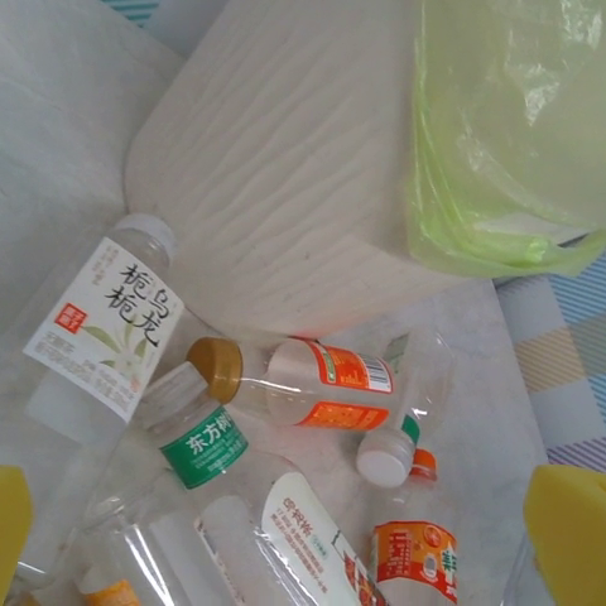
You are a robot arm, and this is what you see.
How far ahead, along the approach direction, is the yellow-green bag at [546, 126] from the gripper fingers? (in mm) No need to be exact. Answer in JSON. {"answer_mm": 119}
How far ahead, along the approach direction, is the gold cap at [217, 369] from the gripper fingers? (in mm) No need to be exact. Answer in JSON. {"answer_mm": 172}
How far ahead, along the approach direction, is the white-label bottle at [110, 322] from the gripper fingers? (in mm) No need to be exact. Answer in JSON. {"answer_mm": 140}
According to the camera on the gripper, do we move up or down to point at the yellow-green bag at [546, 126]? Answer in JSON. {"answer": "up"}
Should you shift left or right to be lined up with the white-label bottle at [110, 322]? Answer in JSON. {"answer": "left"}
what sideways move puts the gripper in line with the gold cap at [217, 369]? (in mm) No need to be exact. Answer in JSON. Count right as positive. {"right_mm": -32}
